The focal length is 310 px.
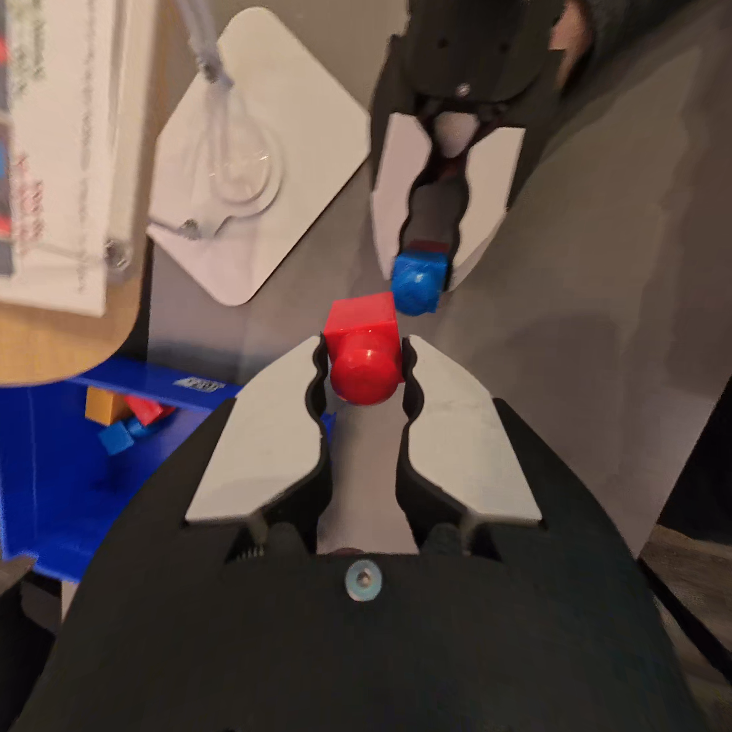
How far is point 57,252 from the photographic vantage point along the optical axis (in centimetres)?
13.9

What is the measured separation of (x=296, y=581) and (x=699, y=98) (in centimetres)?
41.3

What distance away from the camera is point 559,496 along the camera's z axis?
0.216 ft

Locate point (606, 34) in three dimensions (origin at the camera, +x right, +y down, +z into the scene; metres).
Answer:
(0.158, -0.217, 0.202)

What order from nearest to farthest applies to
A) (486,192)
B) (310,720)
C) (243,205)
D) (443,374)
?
(310,720), (443,374), (486,192), (243,205)

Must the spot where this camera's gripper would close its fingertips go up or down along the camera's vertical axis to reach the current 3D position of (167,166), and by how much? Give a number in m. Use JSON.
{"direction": "up", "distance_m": 0.189}

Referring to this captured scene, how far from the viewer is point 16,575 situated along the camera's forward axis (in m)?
1.505

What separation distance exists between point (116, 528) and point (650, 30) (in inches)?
16.83

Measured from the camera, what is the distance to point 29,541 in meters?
0.321

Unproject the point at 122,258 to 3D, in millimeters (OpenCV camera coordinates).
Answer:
(-118, -52, 149)

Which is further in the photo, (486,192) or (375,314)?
(486,192)

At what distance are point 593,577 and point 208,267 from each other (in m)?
0.366

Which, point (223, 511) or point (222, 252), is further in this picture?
point (222, 252)

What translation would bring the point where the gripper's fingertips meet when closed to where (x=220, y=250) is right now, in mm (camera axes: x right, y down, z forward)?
(-150, -109, 174)

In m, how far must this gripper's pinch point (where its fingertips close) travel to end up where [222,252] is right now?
0.253

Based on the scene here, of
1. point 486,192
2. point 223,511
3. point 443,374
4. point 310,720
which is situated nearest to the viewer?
point 310,720

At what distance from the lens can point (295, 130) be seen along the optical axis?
28.5 cm

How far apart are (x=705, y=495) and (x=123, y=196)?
56.8 cm

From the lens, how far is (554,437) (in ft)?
1.014

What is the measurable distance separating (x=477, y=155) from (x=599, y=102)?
178mm

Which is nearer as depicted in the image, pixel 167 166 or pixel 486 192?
pixel 486 192

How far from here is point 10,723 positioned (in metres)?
0.744

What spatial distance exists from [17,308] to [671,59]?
1.527 ft

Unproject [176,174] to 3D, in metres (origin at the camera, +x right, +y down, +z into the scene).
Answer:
(-0.190, -0.191, 0.308)

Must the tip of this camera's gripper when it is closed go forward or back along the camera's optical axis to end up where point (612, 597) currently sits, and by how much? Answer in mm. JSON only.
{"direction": "back", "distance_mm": 92}

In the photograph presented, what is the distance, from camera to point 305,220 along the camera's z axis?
11.78 inches

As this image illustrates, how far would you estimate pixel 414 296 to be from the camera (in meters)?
0.187
